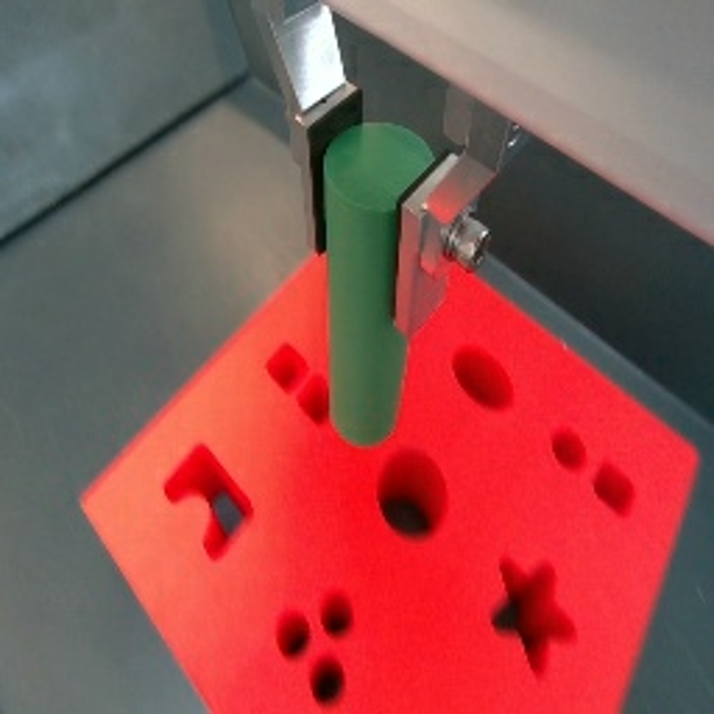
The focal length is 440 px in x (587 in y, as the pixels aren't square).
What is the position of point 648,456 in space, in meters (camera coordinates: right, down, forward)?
(0.160, 0.040, 0.230)

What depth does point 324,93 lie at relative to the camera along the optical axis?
0.126 meters

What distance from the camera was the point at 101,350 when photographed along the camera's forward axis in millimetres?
313

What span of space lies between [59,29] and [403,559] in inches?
16.90

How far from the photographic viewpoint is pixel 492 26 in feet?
0.236

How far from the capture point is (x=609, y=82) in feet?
0.207

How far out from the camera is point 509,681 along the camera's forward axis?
0.183m

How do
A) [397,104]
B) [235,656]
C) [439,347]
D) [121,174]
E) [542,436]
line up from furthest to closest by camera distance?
[121,174] > [397,104] > [439,347] > [542,436] > [235,656]

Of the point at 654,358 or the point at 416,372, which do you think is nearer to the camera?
the point at 416,372

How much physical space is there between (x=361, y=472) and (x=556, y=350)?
132 millimetres

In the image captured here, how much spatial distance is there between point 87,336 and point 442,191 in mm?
301

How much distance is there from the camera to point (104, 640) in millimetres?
232

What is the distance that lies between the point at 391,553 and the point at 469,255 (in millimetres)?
133

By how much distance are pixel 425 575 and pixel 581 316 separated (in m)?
0.212

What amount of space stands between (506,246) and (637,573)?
0.660ft

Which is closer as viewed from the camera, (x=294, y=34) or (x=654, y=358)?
(x=294, y=34)

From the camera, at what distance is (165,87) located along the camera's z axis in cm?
42.0

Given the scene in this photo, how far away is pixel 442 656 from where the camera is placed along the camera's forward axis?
0.613 feet

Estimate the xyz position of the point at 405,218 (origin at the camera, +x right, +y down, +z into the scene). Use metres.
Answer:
(0.014, -0.026, 0.110)

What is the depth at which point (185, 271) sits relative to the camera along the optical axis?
347 mm

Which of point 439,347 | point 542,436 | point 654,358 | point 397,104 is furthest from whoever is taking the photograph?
point 397,104

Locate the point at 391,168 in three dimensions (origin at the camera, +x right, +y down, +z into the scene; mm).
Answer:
(12, -39, 121)

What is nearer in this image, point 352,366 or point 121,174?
point 352,366
